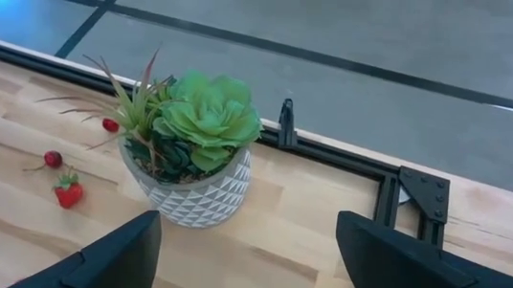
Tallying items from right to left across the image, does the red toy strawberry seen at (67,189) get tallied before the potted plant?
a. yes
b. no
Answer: b
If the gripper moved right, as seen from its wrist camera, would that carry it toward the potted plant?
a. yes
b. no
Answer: b
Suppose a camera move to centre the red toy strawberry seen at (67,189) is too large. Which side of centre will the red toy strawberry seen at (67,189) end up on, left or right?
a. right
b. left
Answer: a
